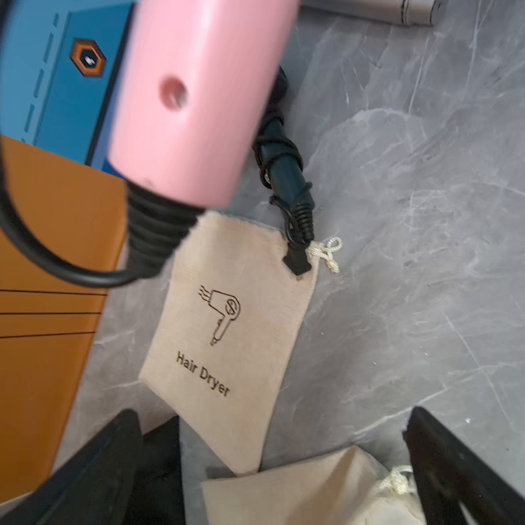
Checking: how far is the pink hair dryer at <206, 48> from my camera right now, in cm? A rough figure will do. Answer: ~6 cm
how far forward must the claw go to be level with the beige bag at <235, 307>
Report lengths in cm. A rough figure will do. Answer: ~22 cm
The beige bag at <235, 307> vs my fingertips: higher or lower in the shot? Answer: higher
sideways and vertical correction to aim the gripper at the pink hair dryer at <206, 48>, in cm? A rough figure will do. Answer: left by 1 cm and up by 10 cm
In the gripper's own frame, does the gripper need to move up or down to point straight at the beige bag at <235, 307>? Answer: down
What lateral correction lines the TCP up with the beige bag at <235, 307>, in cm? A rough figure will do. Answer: left by 5 cm
